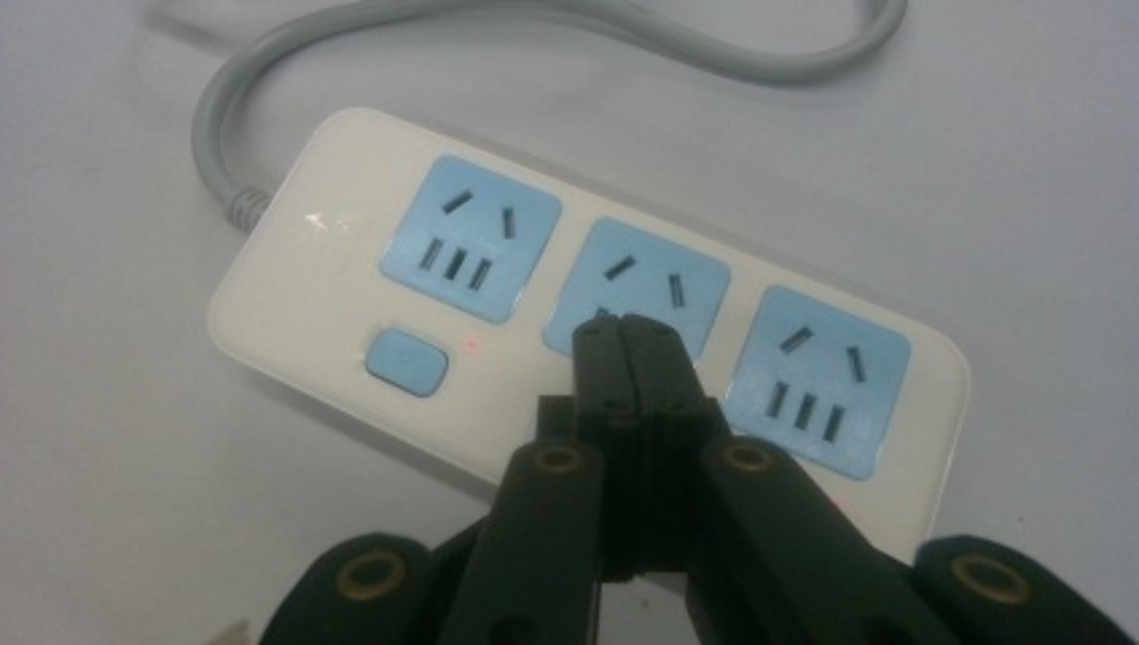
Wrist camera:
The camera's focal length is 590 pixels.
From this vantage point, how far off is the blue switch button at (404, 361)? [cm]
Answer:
12.9 cm
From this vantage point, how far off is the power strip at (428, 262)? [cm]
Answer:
13.4 cm
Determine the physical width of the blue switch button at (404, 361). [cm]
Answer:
1.1 cm
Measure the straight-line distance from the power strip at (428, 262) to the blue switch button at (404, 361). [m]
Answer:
0.024 m
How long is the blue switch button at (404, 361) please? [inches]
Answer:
0.7 in
